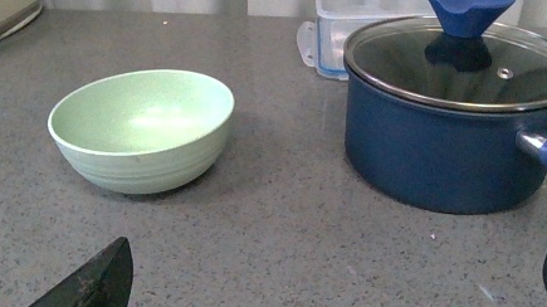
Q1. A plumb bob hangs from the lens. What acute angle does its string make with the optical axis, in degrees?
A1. Approximately 57°

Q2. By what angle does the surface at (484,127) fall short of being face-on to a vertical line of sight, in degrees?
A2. Approximately 84°

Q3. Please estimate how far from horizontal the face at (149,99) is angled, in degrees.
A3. Approximately 70°

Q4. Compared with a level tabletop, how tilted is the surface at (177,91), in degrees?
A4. Approximately 72°

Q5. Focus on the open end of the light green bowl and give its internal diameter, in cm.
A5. Approximately 12.6 cm

